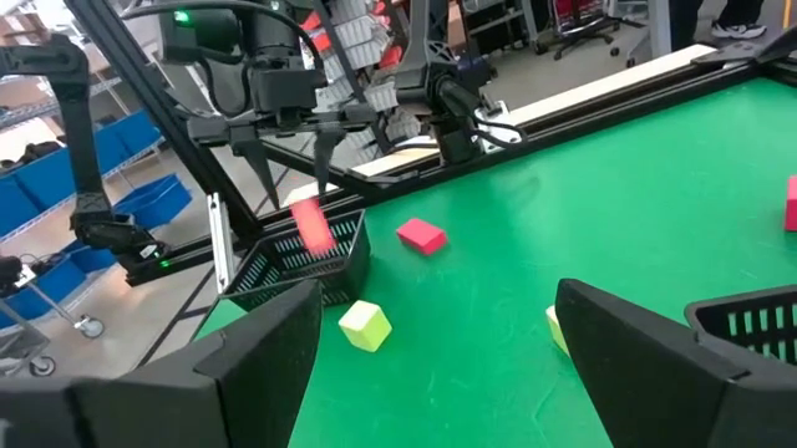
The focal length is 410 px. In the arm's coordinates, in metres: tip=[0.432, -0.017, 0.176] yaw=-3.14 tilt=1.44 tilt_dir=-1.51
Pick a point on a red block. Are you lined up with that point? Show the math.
Red block: at (419, 234)
Going straight down, the gripper lands: below the image
Offset right in the image ≈ -0.055 m
Offset up in the image ≈ 0.303 m
Image right, in the arm's axes = (cos(yaw), sin(yaw)) = (cos(-3.14), sin(-3.14)) = (-1.000, -0.002)
Image up, in the arm's axes = (-sin(yaw), cos(yaw)) = (0.002, -1.000)
Move = offset right · image right + offset up · image up = -0.055 · (-1.000, -0.002) + 0.303 · (0.002, -1.000) = (0.056, -0.303) m
New position = tip + move = (0.432, -0.017) + (0.056, -0.303) = (0.488, -0.320) m
Distance to move = √(0.056² + (-0.303)²) = 0.308 m
Lined up (within 0.02 m)? 0.308 ≥ 0.02, so no
